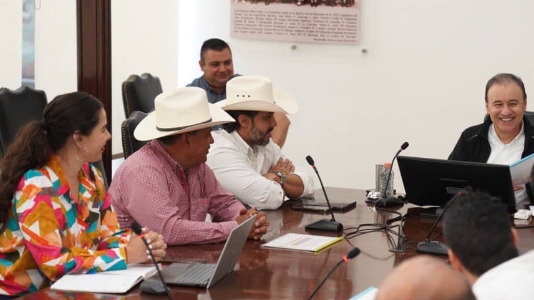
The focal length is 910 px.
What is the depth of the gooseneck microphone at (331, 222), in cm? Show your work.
Opposite edges: (310, 156), (310, 231)
Actual size across the line of sight: about 30.5 cm
Size in the image = 231 - 156 = 75 px
Depth = focal length * actual size / size in the image = 910 * 30.5 / 75 = 370.1 cm
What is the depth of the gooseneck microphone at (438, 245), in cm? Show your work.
Opposite edges: (460, 189), (436, 256)
Actual size across the line of sight: about 26.3 cm
Size in the image = sqrt((460 - 436)^2 + (256 - 189)^2) = 71 px
Depth = focal length * actual size / size in the image = 910 * 26.3 / 71 = 337.1 cm
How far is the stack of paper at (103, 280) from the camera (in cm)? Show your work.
Opposite edges: (50, 288), (154, 275)
Actual size across the line of sight: about 32.2 cm
Size in the image = sqrt((154 - 50)^2 + (288 - 275)^2) = 105 px
Depth = focal length * actual size / size in the image = 910 * 32.2 / 105 = 279.1 cm
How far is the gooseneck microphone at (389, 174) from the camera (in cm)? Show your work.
Opposite edges: (403, 142), (384, 209)
Actual size across the line of sight: about 32.5 cm
Size in the image = sqrt((403 - 384)^2 + (209 - 142)^2) = 70 px
Depth = focal length * actual size / size in the image = 910 * 32.5 / 70 = 422.5 cm
